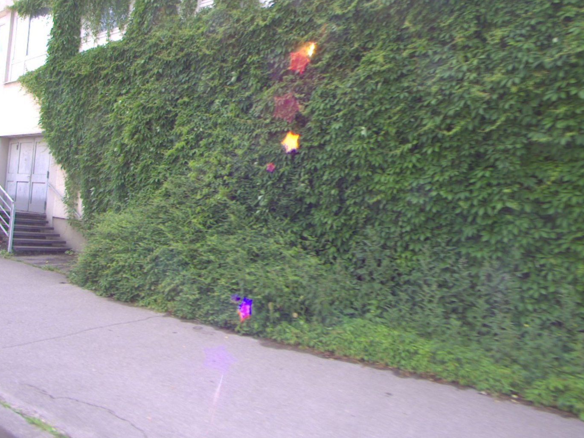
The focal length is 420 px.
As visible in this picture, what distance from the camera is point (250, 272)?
5598 mm

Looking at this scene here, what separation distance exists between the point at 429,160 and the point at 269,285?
2573mm

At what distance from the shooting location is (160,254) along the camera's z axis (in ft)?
20.1

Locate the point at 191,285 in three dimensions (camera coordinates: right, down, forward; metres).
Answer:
(-1.43, 0.90, 5.82)

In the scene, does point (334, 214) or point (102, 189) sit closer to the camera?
point (334, 214)

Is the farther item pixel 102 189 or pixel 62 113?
pixel 62 113

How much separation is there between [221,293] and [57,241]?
25.1ft

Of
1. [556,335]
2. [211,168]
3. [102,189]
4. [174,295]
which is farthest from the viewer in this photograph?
[102,189]

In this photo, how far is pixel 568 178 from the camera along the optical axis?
4.90 metres

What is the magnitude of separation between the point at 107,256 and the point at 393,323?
4551mm

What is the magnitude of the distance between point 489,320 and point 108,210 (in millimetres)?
7576

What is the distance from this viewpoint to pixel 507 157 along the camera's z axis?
5.09m

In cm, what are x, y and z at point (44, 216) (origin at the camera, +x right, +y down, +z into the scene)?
(-688, -8, 1110)

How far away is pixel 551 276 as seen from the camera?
196 inches

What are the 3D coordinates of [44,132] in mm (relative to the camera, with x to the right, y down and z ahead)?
(-7056, -2381, 11451)

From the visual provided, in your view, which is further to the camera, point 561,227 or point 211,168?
point 211,168

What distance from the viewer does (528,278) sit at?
519 centimetres

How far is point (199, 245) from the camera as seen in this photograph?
628 centimetres

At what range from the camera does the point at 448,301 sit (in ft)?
17.0

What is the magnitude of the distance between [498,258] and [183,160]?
17.1ft

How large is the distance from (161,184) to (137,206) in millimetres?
660

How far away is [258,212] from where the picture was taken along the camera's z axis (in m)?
6.62

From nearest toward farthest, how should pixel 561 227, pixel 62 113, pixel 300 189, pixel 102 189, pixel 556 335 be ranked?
pixel 556 335 < pixel 561 227 < pixel 300 189 < pixel 102 189 < pixel 62 113
